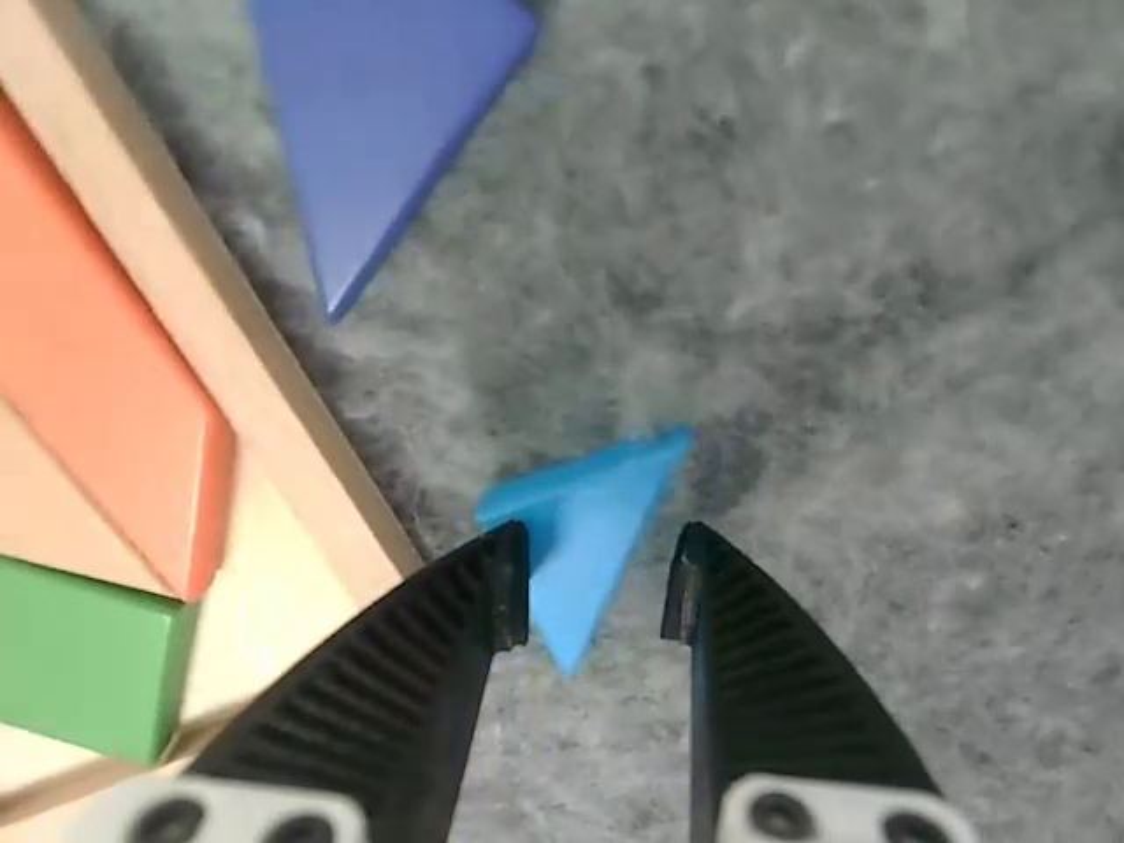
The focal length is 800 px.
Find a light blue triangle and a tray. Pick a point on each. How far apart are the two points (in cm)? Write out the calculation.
Light blue triangle: at (578, 536), depth ≈ 12.3 cm
Tray: at (176, 264), depth ≈ 10.9 cm
Offset in the image plane ≈ 6.8 cm
Depth offset = 12.3 − 10.9 = 1.4 cm
Straight-line distance = √(offset in the image plane² + depth offset²) = √(6.8² + 1.4²) = 6.9 cm
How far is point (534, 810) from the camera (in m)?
0.156
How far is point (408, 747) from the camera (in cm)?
8.3
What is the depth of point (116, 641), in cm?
13.2
